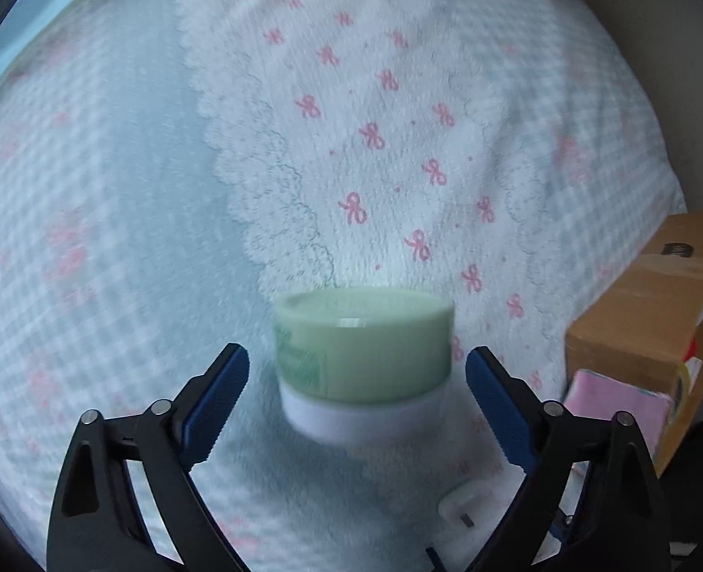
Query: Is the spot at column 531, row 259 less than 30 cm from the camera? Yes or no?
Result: Yes
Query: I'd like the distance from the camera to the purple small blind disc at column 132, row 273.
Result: Purple small blind disc not found
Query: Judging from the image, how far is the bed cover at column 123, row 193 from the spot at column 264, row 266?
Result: About 8.3 cm
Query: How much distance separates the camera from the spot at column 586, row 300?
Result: About 14.9 cm
